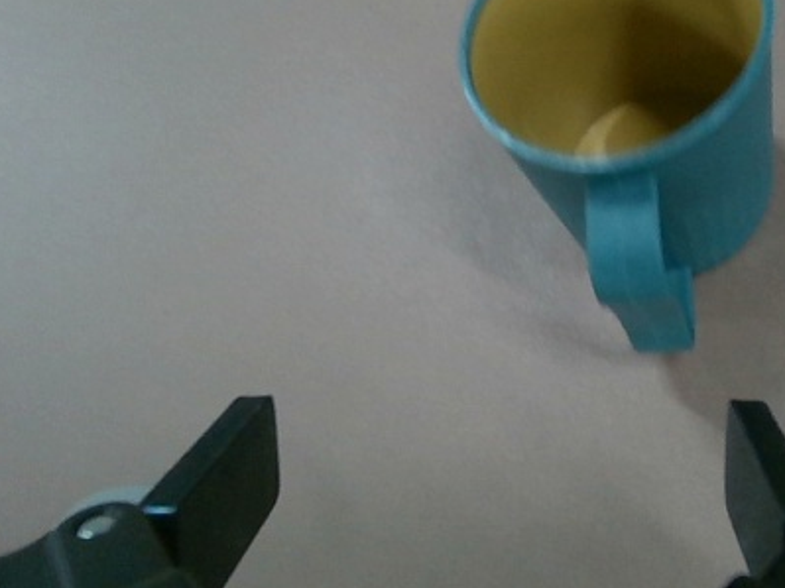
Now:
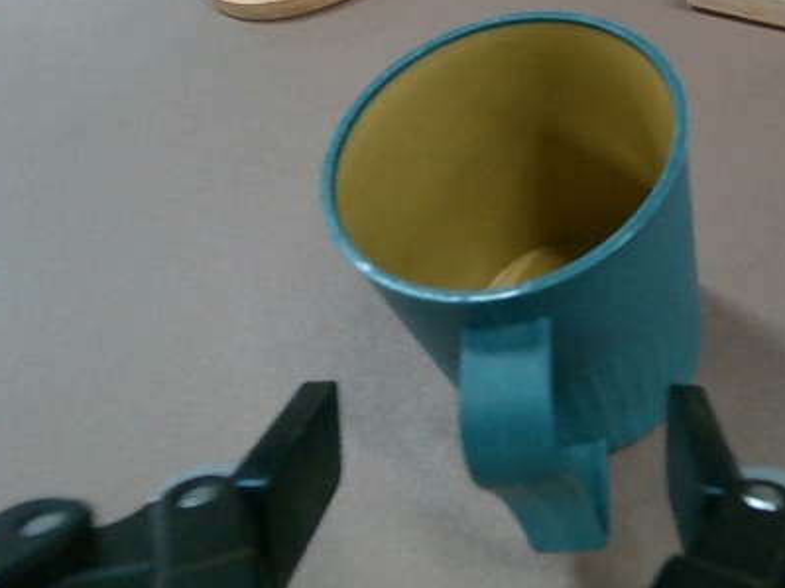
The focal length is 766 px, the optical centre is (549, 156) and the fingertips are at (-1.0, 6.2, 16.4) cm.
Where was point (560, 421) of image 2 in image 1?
[664, 256]
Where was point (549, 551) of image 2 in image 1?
[646, 351]
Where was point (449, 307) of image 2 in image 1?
[579, 175]
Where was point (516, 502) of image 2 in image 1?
[625, 315]
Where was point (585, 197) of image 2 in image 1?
[672, 58]
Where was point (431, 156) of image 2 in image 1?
[541, 32]
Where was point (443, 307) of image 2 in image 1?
[573, 174]
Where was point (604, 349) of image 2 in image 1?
[697, 199]
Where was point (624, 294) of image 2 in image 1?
[717, 159]
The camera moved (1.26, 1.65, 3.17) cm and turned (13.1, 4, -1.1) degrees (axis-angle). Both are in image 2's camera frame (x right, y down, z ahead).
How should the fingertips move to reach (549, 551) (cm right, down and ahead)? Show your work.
Same point in image 1: (646, 351)
Lens distortion: small
Corrected for the turn = (646, 351) rotated by (-13.1, -4, 1.1) degrees = (592, 552)
Disparity in x = 592 - 549 = 43 px
Pixels from centre = 592 - 549 = 43 px
Depth = (focal length * move right - pixels from centre * move ahead) / disparity = (766 * 1.26 - 43 * 3.17) / 43 = (965.16 - 136.31) / 43 = 828.85 / 43 = 19.3 cm
Right of the camera = (x - centre x) * depth / focal length = (549 - 549) * 19.3 / 766 = 0.0 cm
Down from the camera = (y - centre y) * depth / focal length = (551 - 156) * 19.3 / 766 = 10.0 cm
Offset = (right, down, depth) - fingertips = (0.0, 10.0, 19.3) - (-1.0, 6.2, 16.4) = (1.0, 3.8, 2.9) cm
Between the fingers? no
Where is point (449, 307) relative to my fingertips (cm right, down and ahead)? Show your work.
Same point in image 1: (579, 175)
Lens distortion: small
Corrected for the turn = (579, 175) rotated by (-13.1, -4, 1.1) degrees = (523, 355)
Disparity in x = 523 - 449 = 74 px
Pixels from centre = 523 - 549 = -26 px
Depth = (focal length * move right - pixels from centre * move ahead) / disparity = (766 * 1.26 - (-26) * 3.17) / 74 = (965.16 - (-82.42)) / 74 = 1047.58 / 74 = 14.2 cm
Right of the camera = (x - centre x) * depth / focal length = (449 - 549) * 14.2 / 766 = -1.9 cm
Down from the camera = (y - centre y) * depth / focal length = (307 - 156) * 14.2 / 766 = 2.8 cm
Offset = (right, down, depth) - fingertips = (-1.9, 2.8, 14.2) - (-1.0, 6.2, 16.4) = (-0.9, -3.4, -2.2) cm
Between the fingers? no
